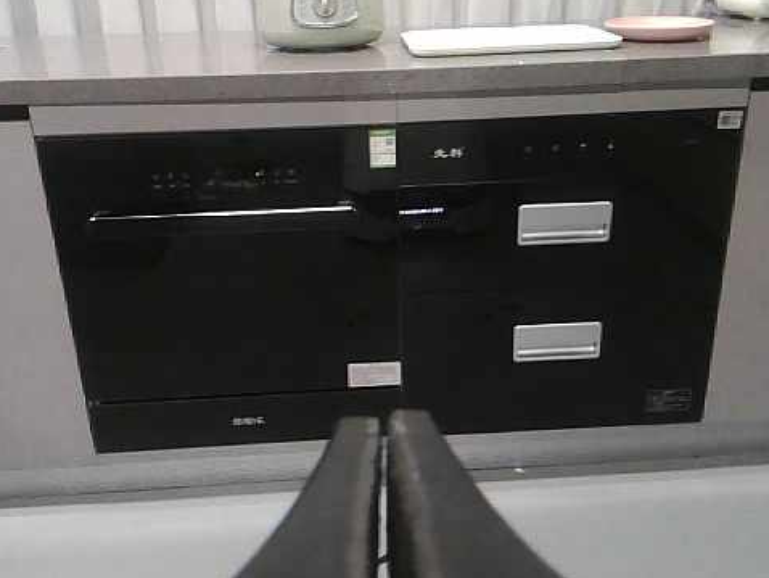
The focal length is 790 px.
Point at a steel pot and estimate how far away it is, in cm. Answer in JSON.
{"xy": [319, 10], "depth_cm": 141.5}
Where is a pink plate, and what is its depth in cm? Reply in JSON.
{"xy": [633, 28], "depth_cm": 147.0}
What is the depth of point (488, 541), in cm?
8.1
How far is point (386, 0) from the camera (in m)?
1.86
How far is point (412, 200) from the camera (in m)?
1.38
